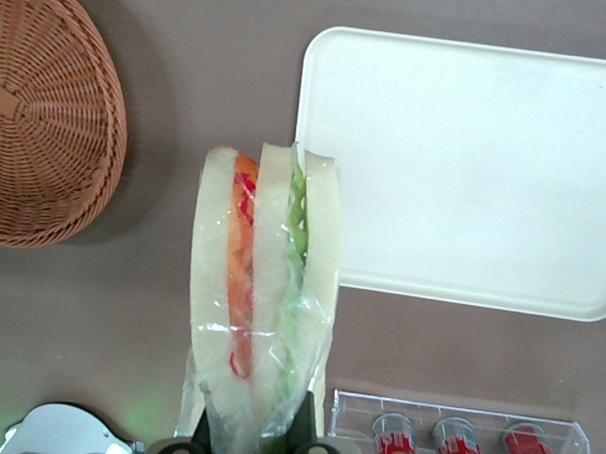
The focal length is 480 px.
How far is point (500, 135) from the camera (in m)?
0.48
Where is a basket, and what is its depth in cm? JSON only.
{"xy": [5, 93], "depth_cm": 50.3}
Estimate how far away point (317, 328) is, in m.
0.13
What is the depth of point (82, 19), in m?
0.43
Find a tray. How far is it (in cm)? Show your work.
Position in the image: (493, 181)
Edges: (473, 304), (504, 48)
Size in pixels = √((504 − 473)² + (304 − 48)²) = 258 px
Actual size ≈ 26.7 cm
Distance from the camera = focal length × actual size / size in pixels = 480 × 26.7 / 258 = 49.7 cm
